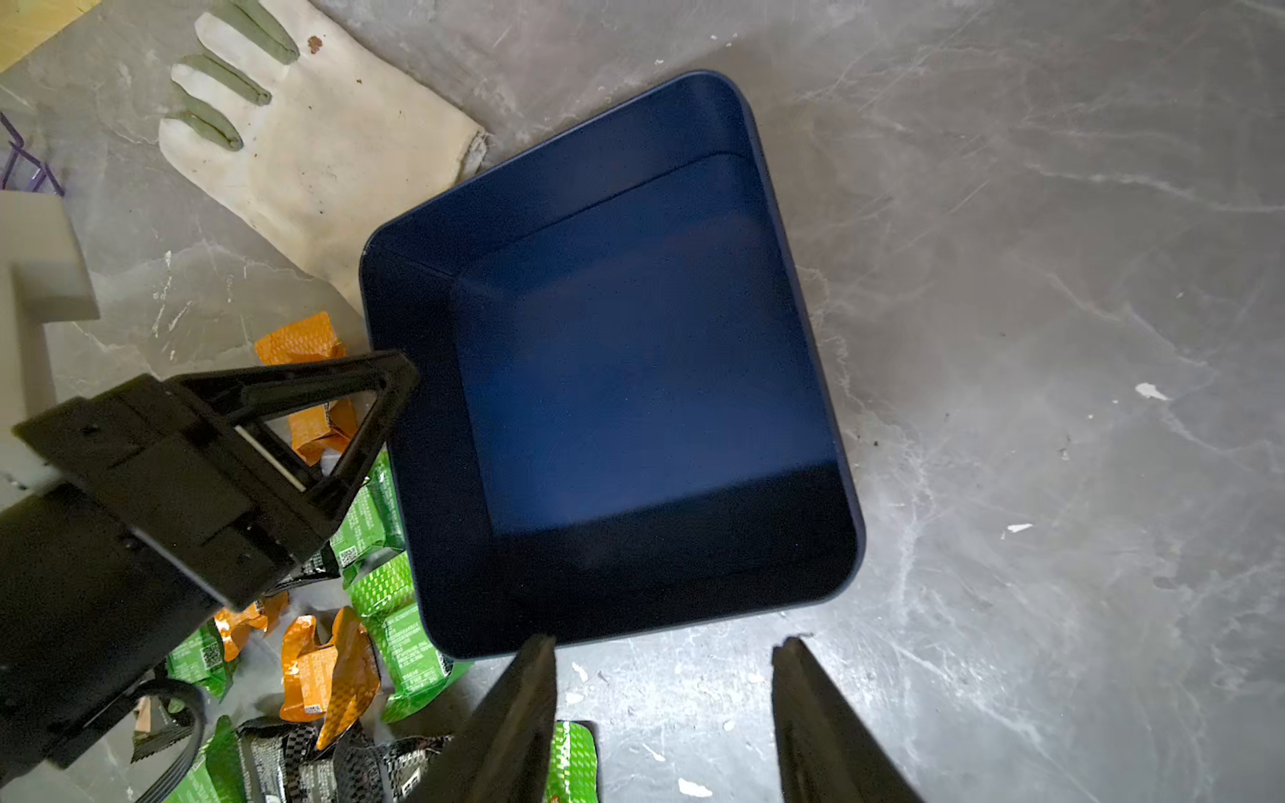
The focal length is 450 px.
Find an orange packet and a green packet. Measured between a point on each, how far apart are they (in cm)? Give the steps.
Orange packet: pixel (327, 673), depth ≈ 26.6 cm
Green packet: pixel (421, 670), depth ≈ 25.4 cm
Difference in the image plane ≈ 6.3 cm
Depth difference = 26.6 − 25.4 = 1.2 cm
Straight-line distance = √(difference in the image plane² + depth difference²) = √(6.3² + 1.2²) = 6.4 cm
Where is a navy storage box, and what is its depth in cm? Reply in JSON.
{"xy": [622, 464], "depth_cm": 23.3}
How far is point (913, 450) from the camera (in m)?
0.198
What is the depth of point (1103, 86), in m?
0.184
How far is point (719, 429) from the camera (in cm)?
22.0
